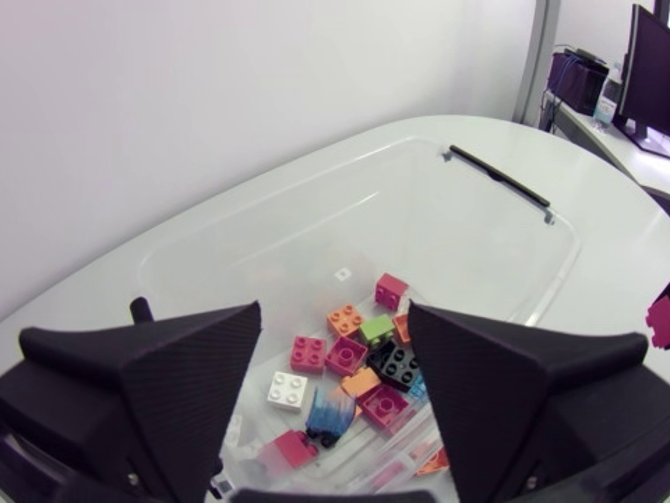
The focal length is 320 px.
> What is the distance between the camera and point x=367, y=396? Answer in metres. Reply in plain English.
From the lens, point x=367, y=396 is about 0.268 metres away.
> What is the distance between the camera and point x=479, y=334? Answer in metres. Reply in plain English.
From the lens, point x=479, y=334 is about 0.063 metres away.
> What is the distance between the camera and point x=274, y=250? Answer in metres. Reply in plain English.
From the lens, point x=274, y=250 is about 0.244 metres away.
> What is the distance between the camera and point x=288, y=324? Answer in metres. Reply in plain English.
From the lens, point x=288, y=324 is about 0.305 metres away.
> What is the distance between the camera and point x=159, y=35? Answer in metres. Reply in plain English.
From the lens, point x=159, y=35 is about 0.304 metres away.
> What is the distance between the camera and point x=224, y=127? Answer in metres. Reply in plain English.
From the lens, point x=224, y=127 is about 0.464 metres away.
